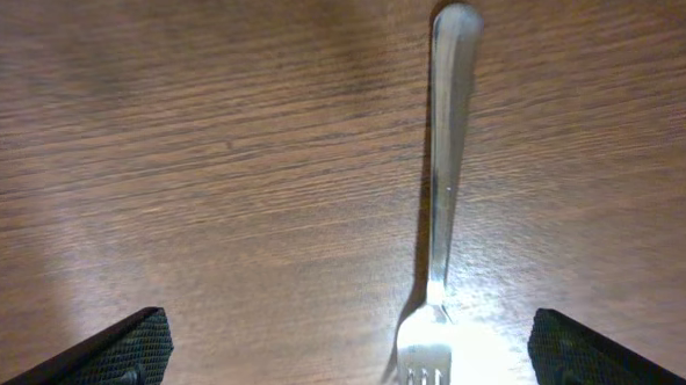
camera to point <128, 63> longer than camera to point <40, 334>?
Nope

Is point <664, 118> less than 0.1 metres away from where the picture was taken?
Nope

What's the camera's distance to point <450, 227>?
I'd say 0.165 metres.

